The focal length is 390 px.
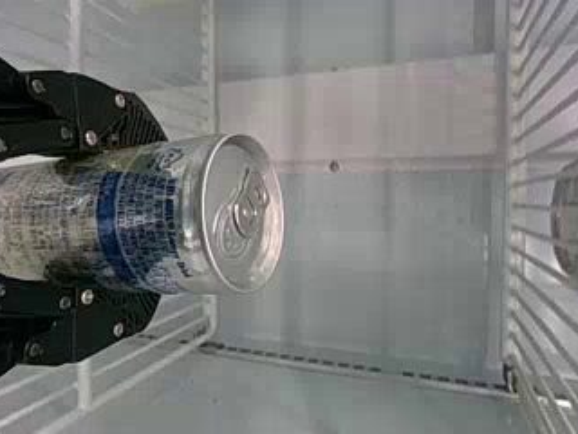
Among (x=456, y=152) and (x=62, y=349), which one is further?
(x=456, y=152)

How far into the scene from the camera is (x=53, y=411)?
0.851 ft

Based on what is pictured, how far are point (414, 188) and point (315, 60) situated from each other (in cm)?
16.1

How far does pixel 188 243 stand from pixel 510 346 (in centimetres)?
29.8

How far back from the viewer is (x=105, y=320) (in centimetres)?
13.3

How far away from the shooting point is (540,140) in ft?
1.00

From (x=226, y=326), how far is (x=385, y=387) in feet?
0.61

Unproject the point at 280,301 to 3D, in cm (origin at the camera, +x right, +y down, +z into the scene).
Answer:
(-0.9, 8.8, 41.3)

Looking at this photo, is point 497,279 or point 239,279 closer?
point 239,279

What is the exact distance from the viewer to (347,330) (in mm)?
389

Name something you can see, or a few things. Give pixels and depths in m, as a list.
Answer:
- can (143, 217): 0.117 m

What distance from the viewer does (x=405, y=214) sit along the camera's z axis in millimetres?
366

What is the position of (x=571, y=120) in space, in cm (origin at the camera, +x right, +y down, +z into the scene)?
(21.9, -7.5, 29.9)

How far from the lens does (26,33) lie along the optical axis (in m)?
0.52

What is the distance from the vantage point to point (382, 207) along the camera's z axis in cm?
37.4

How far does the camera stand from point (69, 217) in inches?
4.99

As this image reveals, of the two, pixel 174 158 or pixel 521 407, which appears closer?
pixel 174 158

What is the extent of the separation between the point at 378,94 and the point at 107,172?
282 mm
